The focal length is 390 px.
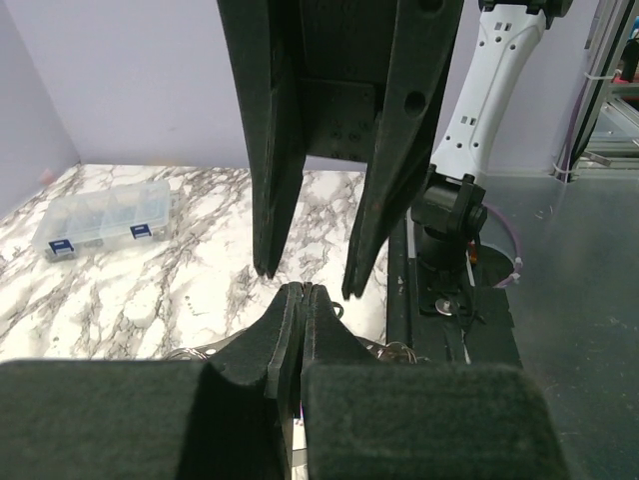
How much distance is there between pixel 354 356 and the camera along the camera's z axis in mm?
81

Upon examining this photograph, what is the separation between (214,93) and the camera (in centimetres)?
77.0

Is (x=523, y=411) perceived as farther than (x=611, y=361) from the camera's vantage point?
No

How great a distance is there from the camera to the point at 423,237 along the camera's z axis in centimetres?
53.7

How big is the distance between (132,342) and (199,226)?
0.794 ft

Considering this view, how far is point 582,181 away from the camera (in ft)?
2.380

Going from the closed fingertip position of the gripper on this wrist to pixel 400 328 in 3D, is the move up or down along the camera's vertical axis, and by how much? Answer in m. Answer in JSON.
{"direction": "down", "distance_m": 0.086}

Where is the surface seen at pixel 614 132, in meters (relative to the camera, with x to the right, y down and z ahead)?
(0.668, -0.257, 0.886)

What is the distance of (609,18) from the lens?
1.934ft

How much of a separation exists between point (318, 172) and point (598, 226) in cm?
49.9

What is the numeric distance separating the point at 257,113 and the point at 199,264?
474 mm

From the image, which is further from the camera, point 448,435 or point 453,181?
point 453,181

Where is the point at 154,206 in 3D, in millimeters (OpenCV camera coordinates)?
(-293, -67, 677)

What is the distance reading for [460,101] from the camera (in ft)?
1.473

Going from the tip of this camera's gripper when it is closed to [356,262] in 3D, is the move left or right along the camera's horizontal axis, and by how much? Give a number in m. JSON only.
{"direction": "right", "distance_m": 0.021}

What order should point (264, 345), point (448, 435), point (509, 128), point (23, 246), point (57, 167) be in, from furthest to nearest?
point (57, 167)
point (509, 128)
point (23, 246)
point (264, 345)
point (448, 435)

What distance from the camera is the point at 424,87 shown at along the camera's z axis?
0.139 m

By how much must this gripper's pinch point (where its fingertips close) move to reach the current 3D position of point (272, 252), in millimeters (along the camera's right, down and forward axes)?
(-16, -15, 26)

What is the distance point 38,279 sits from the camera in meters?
0.587

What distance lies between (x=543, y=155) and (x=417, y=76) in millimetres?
732

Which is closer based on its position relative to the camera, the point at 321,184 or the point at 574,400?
the point at 574,400

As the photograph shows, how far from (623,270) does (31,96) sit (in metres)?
1.088

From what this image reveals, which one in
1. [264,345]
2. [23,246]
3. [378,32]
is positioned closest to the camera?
[264,345]

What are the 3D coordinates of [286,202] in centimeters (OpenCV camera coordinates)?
(-1.7, -2.0, 18.5)

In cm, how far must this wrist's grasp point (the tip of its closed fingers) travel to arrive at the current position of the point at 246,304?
39.7

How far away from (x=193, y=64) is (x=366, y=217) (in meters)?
0.723

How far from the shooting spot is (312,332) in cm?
9.6
